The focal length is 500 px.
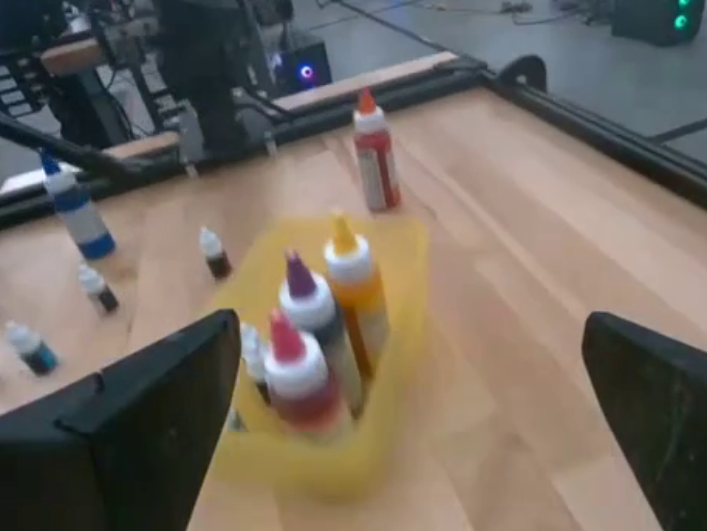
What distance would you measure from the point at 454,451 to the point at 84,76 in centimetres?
195.0

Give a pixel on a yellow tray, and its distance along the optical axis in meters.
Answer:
(334, 452), 0.254 meters

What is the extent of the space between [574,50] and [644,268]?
10.283ft

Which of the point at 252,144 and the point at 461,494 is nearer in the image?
the point at 461,494

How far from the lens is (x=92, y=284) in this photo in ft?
1.435

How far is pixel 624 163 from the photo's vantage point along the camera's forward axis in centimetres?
47.1

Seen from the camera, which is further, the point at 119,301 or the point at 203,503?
the point at 119,301

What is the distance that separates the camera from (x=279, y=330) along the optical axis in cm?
23.3

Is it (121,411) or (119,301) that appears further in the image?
(119,301)

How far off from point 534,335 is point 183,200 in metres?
0.444

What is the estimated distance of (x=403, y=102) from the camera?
0.699 metres

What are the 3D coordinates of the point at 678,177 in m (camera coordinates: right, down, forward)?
(0.275, -0.075, 0.416)

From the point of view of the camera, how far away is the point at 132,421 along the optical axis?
0.227ft

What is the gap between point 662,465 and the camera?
8.3cm

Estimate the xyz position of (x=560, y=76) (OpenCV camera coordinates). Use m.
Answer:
(1.126, -1.025, 2.692)

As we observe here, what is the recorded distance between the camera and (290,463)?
10.77 inches

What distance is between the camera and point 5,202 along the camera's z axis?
0.662 metres

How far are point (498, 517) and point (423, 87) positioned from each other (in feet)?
1.951
